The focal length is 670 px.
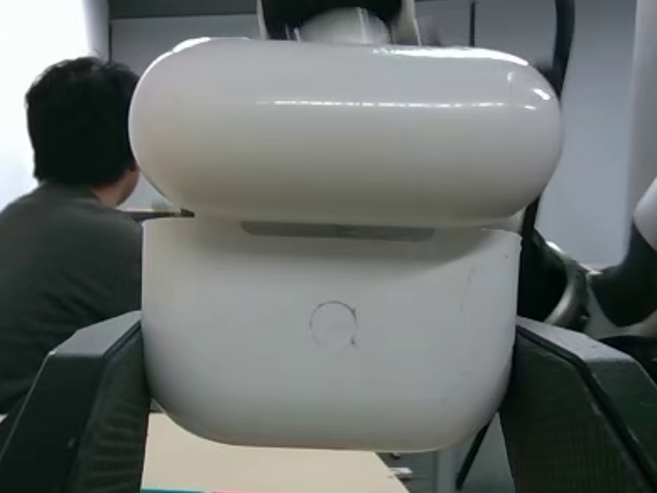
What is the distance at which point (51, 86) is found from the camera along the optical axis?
3.142 ft

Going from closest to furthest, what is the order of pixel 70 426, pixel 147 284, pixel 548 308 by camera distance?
1. pixel 70 426
2. pixel 147 284
3. pixel 548 308

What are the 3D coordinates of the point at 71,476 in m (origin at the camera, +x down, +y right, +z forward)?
(0.022, -0.024, 0.060)

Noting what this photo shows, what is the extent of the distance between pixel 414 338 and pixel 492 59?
3.5cm

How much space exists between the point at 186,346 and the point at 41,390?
21 mm

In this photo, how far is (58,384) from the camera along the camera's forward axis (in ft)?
0.234

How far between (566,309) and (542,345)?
10.65 inches

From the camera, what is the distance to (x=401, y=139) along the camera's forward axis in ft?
0.252

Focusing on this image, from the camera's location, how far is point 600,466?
2.72 inches

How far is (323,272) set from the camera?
0.288ft

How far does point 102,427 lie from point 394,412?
37 mm

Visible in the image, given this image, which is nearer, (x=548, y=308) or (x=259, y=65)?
(x=259, y=65)

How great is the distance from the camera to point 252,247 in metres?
0.087

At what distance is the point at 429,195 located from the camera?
80 mm

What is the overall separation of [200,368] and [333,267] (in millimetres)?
22

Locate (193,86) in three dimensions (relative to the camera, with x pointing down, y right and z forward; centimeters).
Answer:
(-1.8, -1.5, 7.6)

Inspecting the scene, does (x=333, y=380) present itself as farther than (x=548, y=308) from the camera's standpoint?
No

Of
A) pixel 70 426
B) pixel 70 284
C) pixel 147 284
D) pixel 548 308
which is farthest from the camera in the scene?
pixel 70 284

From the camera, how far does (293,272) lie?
0.287 feet

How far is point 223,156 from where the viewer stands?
7.6 cm

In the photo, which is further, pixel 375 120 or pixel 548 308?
pixel 548 308

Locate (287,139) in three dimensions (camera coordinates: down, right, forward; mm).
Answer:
(-12, -5, 76)

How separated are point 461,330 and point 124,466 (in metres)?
0.046
